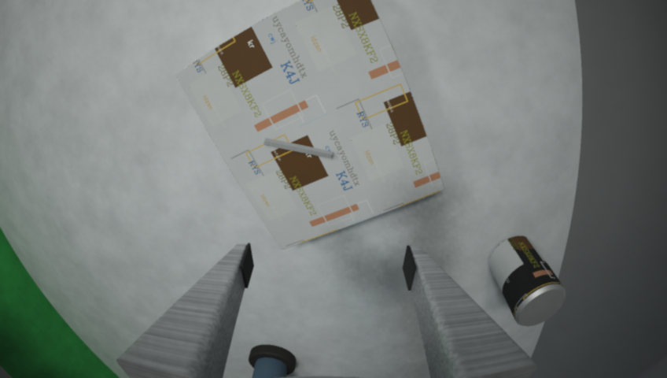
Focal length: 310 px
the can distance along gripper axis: 114 mm
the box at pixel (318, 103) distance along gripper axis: 163 mm
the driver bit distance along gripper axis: 156 mm
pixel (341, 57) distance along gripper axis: 163 mm
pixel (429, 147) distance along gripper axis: 158 mm
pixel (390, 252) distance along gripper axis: 206 mm
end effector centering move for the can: 233 mm to the right, 152 mm down
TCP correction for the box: 10 mm to the left, 32 mm up
